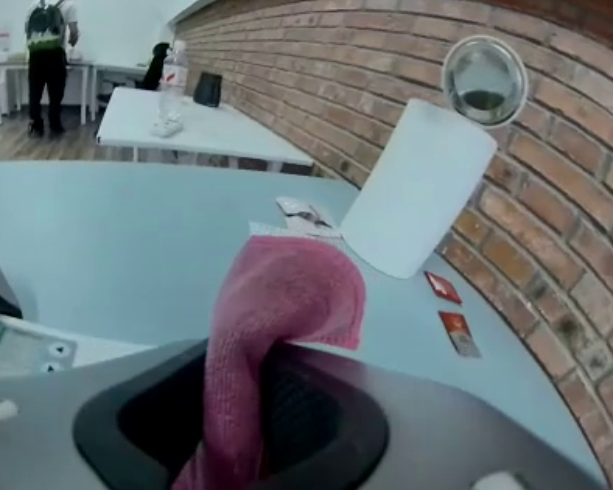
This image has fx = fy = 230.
How much farther the point at column 190, row 72 is than the point at column 122, row 231 from the camera: 1383 mm.
How much farther the person at pixel column 52, row 52 is than the pink cloth at pixel column 274, row 316 from the camera: 745 mm.
How much farther the point at column 86, row 44 is than the point at column 344, row 145 from the camera: 787 mm.
How much farther the point at column 78, row 129 is than the point at column 394, row 36 from the camera: 1056 mm.
The depth at the point at column 39, row 266 is 111 mm.
